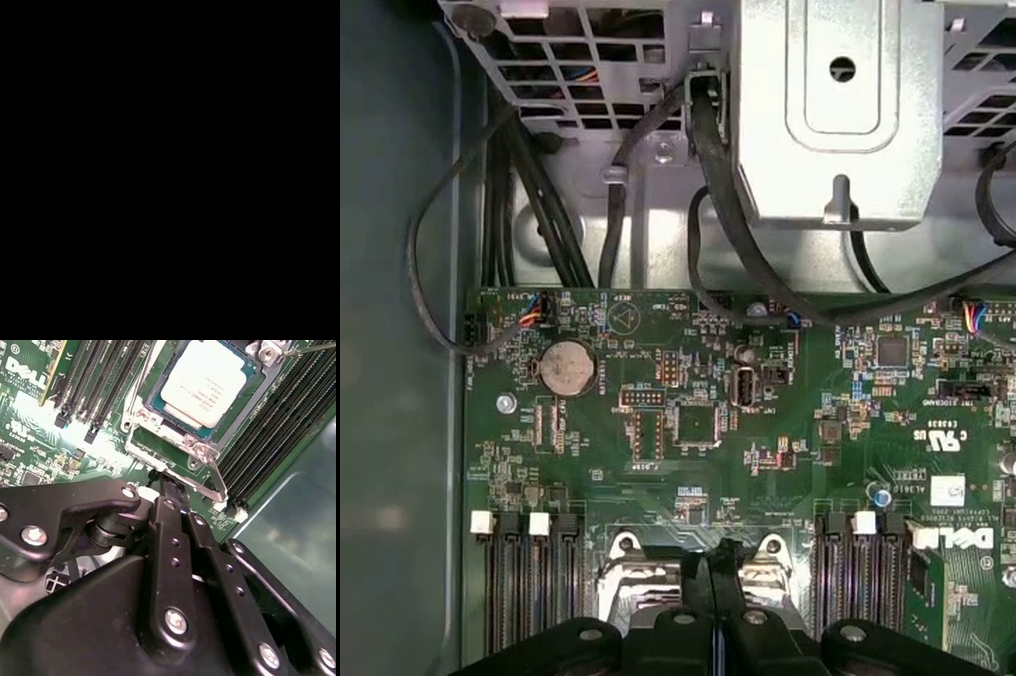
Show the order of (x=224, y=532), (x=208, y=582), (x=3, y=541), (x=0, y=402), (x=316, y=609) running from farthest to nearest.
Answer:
(x=224, y=532) → (x=0, y=402) → (x=316, y=609) → (x=208, y=582) → (x=3, y=541)

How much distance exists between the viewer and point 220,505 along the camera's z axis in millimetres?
211

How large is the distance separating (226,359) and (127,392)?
0.213 feet

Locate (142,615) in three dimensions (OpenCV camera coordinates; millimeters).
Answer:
(-6, 26, 67)

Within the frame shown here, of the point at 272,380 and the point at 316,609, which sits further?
the point at 272,380

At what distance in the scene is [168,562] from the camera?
0.278 feet

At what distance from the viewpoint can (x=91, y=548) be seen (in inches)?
4.35

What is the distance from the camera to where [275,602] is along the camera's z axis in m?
0.106

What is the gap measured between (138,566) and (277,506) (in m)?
0.157

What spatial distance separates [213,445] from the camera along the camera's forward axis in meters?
0.204

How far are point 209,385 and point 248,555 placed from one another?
0.362 feet

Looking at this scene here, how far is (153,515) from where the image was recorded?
115 mm

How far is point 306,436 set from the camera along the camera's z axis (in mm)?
205

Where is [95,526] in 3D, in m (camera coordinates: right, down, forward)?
(-0.030, 0.008, 0.112)

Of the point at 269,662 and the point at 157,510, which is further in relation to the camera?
the point at 157,510

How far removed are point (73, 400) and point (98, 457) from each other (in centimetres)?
4.3

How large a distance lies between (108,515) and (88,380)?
109 millimetres

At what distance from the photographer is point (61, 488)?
0.311 ft

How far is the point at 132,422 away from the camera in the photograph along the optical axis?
0.624 ft

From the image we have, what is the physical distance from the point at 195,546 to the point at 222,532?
13.8 cm

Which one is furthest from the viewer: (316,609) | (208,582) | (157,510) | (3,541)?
(316,609)

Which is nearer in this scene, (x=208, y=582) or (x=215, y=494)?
(x=208, y=582)

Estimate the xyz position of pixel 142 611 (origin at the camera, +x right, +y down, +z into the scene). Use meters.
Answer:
(-0.006, 0.026, 0.069)
